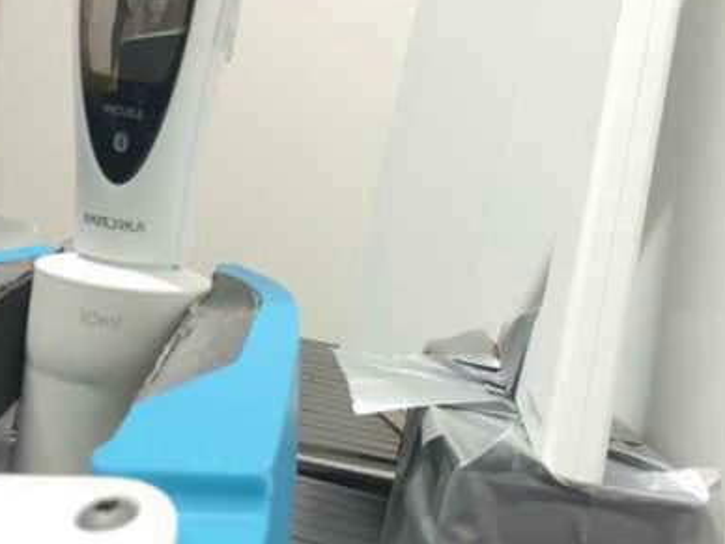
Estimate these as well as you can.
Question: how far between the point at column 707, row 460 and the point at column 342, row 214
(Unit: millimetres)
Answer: Around 812 mm

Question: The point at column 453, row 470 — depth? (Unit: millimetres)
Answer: Around 273 mm

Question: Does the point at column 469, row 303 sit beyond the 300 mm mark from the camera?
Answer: Yes

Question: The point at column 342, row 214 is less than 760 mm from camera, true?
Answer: No

